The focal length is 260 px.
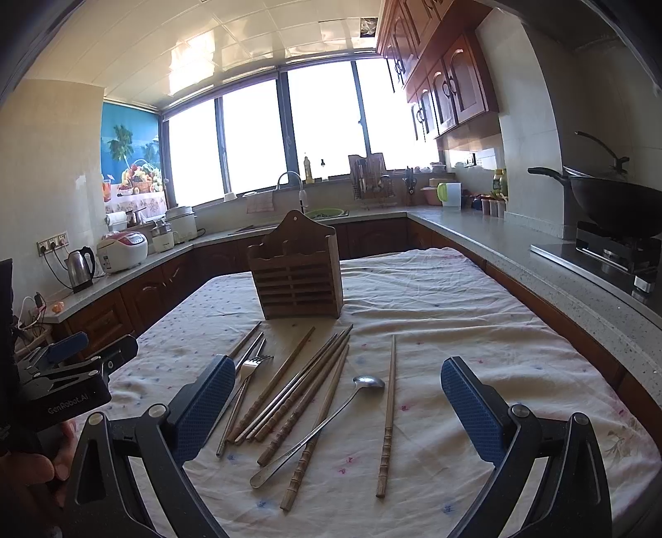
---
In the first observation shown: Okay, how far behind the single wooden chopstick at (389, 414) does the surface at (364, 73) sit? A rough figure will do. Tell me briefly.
That's about 1463 mm.
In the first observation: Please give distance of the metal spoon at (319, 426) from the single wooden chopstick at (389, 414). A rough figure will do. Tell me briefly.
Roughly 68 mm in a straight line.
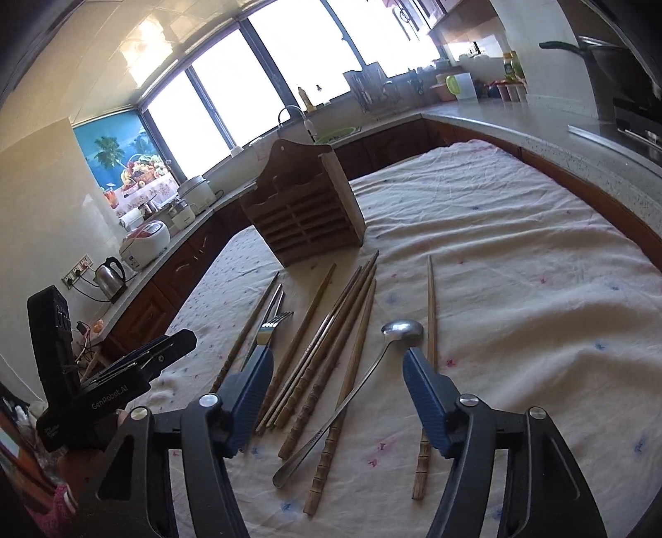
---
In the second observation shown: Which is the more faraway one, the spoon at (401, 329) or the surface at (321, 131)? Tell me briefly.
The surface at (321, 131) is the farther one.
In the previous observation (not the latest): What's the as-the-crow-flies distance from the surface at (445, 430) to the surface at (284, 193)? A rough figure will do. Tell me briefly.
They're about 1989 mm apart.
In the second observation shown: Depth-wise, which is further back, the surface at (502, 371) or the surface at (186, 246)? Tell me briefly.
It's the surface at (186, 246).
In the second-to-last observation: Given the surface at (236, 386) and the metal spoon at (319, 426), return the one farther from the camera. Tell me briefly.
The surface at (236, 386) sits farther back.
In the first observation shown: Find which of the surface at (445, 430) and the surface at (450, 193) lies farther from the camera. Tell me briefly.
Farther: the surface at (450, 193)
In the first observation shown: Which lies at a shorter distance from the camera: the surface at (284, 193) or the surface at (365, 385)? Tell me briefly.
The surface at (365, 385), I think.
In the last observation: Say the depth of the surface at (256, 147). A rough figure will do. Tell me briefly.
The camera is 1734 mm from the surface at (256, 147).
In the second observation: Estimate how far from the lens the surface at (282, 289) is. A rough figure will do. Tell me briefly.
About 362 mm.
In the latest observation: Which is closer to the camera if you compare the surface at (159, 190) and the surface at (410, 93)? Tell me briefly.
The surface at (410, 93) is the nearer one.
